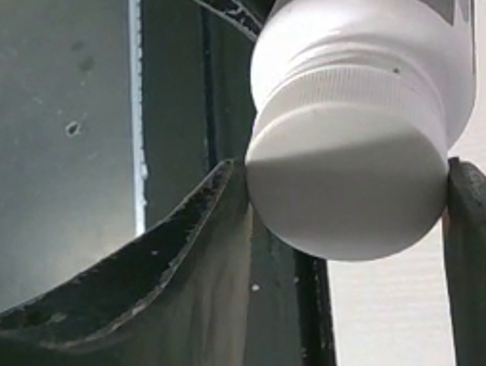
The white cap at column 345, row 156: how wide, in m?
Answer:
0.037
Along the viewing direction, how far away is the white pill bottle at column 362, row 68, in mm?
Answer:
138
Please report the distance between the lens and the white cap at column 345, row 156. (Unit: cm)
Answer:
13.6
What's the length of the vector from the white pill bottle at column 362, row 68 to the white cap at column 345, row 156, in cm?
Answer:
1.6
